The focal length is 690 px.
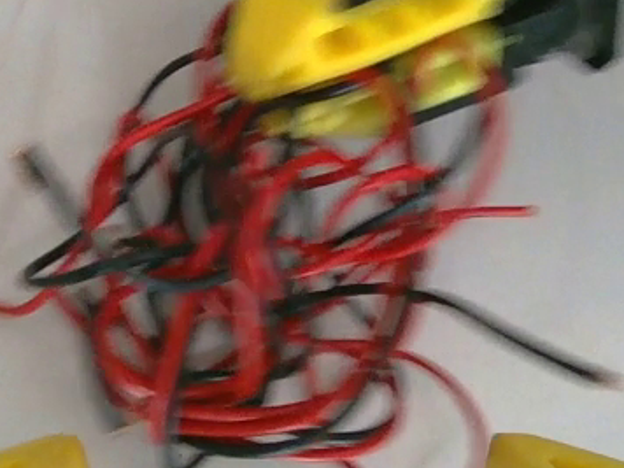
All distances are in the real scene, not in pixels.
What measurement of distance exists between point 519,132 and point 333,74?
15.6cm

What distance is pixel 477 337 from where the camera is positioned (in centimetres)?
24.2

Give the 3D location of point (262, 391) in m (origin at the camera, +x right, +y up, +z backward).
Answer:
(-0.014, -0.043, -0.190)

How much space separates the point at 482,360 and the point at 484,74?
10.7 cm

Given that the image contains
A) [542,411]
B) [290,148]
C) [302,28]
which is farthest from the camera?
[542,411]

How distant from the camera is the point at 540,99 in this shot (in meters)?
0.310

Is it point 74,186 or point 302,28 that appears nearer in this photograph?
point 302,28

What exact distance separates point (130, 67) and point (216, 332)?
104mm

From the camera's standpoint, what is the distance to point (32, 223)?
0.208m

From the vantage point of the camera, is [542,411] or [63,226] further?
[542,411]

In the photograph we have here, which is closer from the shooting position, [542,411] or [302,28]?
[302,28]

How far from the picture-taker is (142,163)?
0.219 m

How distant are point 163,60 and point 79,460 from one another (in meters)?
0.189

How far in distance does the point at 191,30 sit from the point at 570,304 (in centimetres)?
17.7

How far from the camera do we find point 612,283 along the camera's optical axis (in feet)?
0.898

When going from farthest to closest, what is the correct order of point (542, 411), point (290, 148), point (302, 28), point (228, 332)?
1. point (542, 411)
2. point (228, 332)
3. point (290, 148)
4. point (302, 28)

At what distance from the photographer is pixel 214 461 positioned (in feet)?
0.637

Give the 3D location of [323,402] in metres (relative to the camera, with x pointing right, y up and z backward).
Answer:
(0.003, -0.047, -0.193)

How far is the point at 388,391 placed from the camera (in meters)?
0.220

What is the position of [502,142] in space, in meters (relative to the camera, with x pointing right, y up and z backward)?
(0.078, 0.038, -0.289)

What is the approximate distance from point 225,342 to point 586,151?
18.7cm

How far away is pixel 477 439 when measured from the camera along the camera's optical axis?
22.3 cm

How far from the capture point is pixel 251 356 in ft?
0.590
